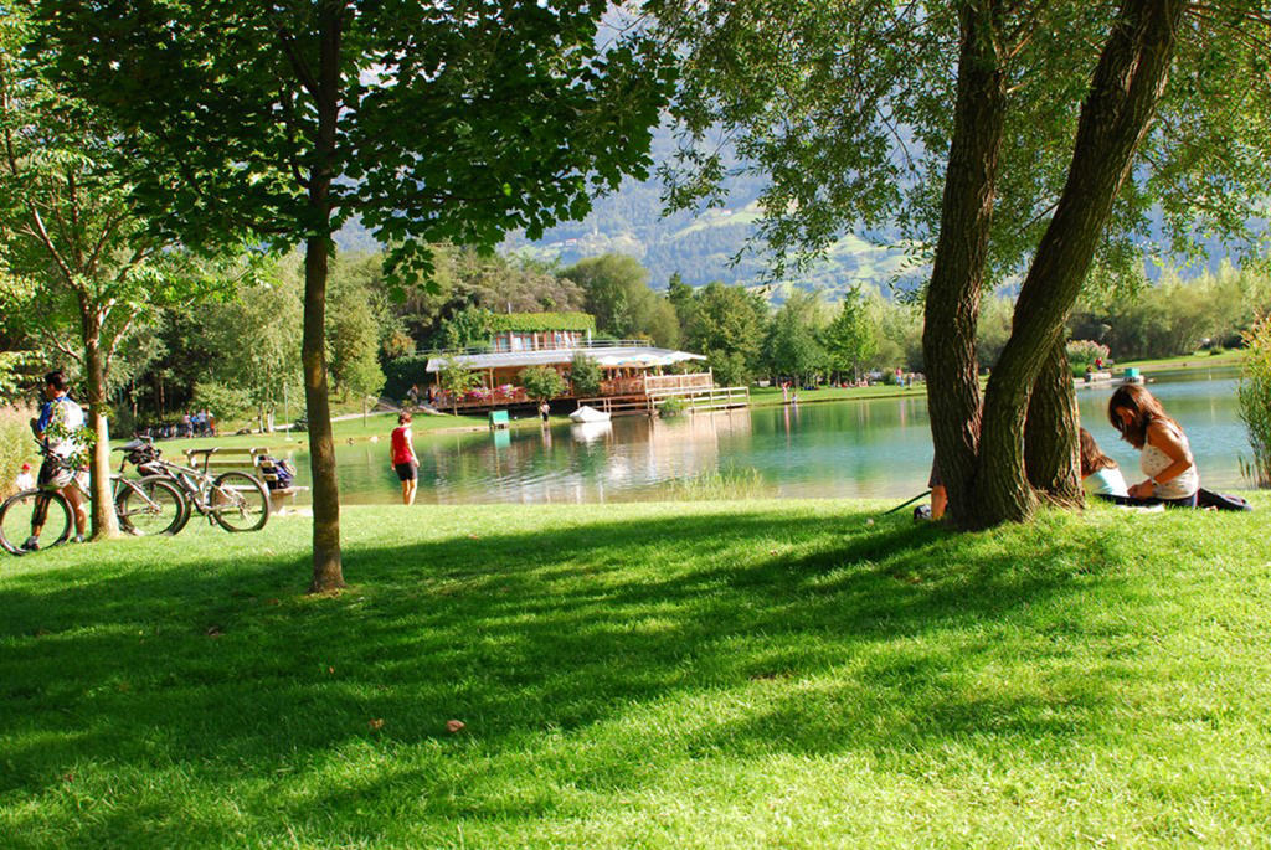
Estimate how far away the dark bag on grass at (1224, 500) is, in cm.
616.4
